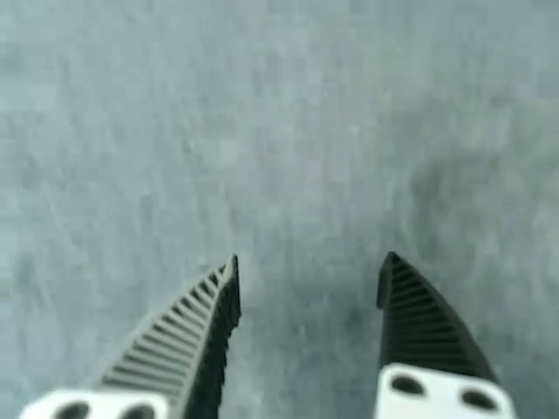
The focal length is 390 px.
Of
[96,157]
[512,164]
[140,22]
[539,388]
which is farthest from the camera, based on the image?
[140,22]

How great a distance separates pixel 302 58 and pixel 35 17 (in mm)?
148

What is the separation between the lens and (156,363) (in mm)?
83

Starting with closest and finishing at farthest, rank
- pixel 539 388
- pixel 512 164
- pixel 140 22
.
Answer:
pixel 539 388, pixel 512 164, pixel 140 22

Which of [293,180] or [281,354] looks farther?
[293,180]

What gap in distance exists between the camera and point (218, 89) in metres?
0.183

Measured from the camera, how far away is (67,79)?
0.642 ft

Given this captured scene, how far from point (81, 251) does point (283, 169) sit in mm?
91

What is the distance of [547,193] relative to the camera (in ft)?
0.487

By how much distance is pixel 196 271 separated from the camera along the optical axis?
15.6 centimetres

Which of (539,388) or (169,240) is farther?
(169,240)

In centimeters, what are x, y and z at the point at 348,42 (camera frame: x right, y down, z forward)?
(3.3, -7.8, 18.2)

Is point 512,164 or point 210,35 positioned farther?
point 210,35

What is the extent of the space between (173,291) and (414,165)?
0.108 meters

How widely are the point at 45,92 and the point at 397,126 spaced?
168mm

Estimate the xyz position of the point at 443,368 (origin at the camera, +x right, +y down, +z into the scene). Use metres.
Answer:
(0.033, 0.031, 0.079)

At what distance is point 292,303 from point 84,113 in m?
0.132

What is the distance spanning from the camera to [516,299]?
138 millimetres

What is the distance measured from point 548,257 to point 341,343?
0.263ft

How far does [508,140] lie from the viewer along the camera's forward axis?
15.7cm

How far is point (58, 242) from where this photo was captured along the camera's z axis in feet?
0.550

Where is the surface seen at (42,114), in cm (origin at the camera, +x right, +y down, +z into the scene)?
(-11.3, -4.7, 19.1)

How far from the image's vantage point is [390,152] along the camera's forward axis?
0.530 feet
